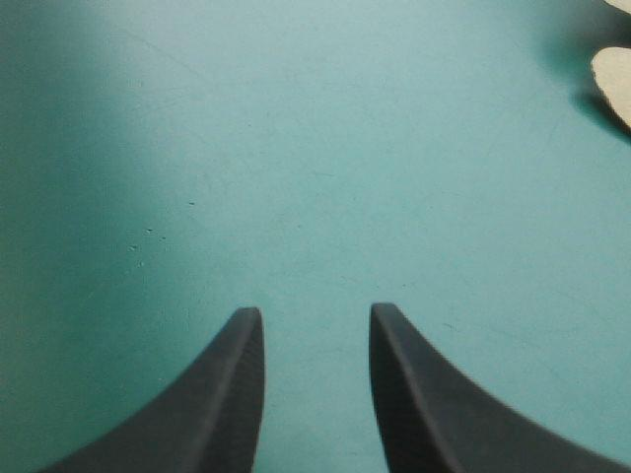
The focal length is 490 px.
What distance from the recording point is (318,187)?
12.54 inches

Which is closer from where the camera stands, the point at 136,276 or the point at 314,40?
the point at 136,276

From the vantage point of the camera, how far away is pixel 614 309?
0.281 metres

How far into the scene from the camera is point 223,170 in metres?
0.323

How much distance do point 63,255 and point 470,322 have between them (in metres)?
0.235

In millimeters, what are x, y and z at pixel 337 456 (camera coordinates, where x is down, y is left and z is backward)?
(115, -12, -231)

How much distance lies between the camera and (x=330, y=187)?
1.046ft

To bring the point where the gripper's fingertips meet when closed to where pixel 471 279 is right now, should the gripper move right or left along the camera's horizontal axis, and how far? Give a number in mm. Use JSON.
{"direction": "right", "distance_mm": 92}

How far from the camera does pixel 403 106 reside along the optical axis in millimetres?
364

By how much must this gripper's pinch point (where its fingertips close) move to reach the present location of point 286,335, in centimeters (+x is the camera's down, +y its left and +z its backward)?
(3.5, 1.5, -14.2)

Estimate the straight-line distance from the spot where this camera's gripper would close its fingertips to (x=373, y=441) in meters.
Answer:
0.143

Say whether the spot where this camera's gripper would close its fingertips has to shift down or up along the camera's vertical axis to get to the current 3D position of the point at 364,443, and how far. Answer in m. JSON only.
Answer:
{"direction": "down", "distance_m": 0.079}

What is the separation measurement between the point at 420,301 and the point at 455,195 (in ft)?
0.267

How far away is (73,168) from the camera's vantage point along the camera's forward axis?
0.320 metres

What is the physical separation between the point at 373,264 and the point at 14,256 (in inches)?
8.15

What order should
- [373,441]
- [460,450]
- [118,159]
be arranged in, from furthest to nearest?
[118,159]
[373,441]
[460,450]

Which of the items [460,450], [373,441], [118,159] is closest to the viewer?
[460,450]

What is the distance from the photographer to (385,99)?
0.367 meters

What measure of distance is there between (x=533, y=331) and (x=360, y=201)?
0.408ft

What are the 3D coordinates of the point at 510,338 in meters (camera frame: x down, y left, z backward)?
(0.069, -0.108, -0.268)

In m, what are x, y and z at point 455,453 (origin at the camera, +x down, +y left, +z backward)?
(0.030, -0.018, -0.061)

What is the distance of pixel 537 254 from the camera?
0.299m

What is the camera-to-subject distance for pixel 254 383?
0.340ft

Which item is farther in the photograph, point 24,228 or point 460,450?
point 24,228

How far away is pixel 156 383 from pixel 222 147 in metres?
0.159

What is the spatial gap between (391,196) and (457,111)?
0.097 m

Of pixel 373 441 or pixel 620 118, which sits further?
pixel 620 118
